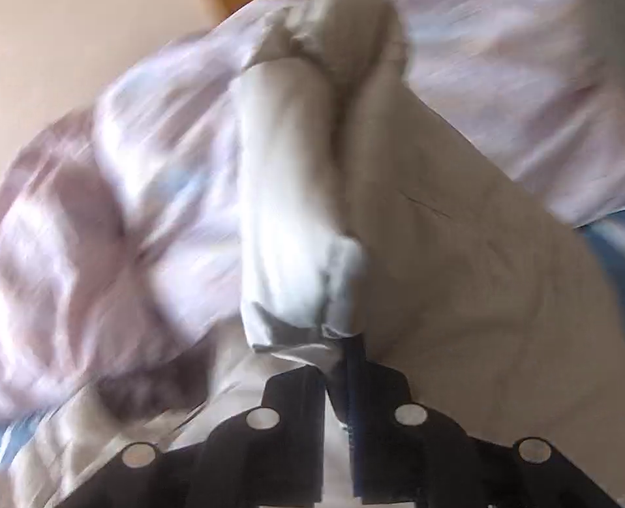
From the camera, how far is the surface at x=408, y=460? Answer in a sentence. Its depth is about 70 millimeters.
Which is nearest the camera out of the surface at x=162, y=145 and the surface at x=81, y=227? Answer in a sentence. The surface at x=162, y=145 sits closer.
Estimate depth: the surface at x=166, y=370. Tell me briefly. Roughly 401 millimeters.
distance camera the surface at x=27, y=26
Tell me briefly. Depth: 385 millimeters.
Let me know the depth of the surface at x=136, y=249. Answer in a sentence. It's roughly 445 millimeters from the lens.
